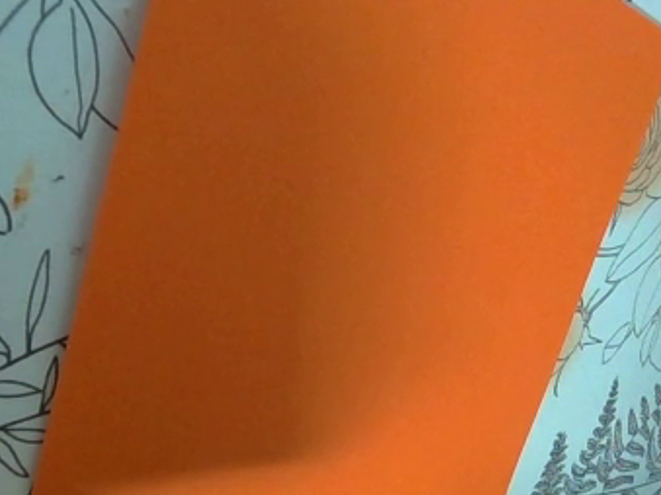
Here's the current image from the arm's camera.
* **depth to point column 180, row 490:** 0.088 meters
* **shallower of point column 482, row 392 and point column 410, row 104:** point column 410, row 104
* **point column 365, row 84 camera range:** 0.088 meters
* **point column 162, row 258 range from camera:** 0.076 meters
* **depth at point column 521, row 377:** 0.134 meters
